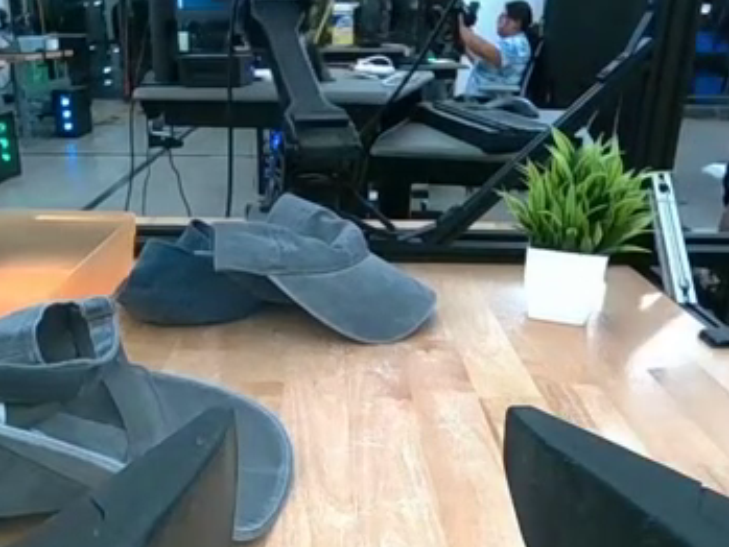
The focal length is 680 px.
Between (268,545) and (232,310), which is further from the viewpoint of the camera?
(232,310)

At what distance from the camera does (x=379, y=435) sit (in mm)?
438

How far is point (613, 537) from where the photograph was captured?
0.250 ft

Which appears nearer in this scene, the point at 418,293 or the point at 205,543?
the point at 205,543

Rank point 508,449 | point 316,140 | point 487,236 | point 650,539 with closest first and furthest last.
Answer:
point 650,539, point 508,449, point 316,140, point 487,236

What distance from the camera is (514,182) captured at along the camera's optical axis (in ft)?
2.52

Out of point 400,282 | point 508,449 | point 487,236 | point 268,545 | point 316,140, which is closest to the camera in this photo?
point 508,449

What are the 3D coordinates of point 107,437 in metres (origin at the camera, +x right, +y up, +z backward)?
(-0.159, -0.101, -0.400)

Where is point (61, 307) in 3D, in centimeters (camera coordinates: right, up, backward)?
(-18.9, -2.1, -40.5)

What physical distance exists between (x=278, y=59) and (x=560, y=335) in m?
0.45

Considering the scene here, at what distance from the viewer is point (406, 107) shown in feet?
4.30

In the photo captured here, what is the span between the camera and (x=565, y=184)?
59.3 cm

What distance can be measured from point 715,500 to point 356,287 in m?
0.50

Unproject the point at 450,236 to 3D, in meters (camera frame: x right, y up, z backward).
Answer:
(0.094, 0.040, -0.785)

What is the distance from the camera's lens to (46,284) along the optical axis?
663mm

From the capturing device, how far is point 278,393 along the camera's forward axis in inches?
18.96

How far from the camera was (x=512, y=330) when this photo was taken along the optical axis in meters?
0.61

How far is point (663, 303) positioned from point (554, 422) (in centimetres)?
64.2

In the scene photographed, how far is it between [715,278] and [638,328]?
10.28 inches

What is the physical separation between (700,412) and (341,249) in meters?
0.29

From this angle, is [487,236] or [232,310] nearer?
[232,310]

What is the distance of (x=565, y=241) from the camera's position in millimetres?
597

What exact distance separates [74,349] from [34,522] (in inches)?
4.21
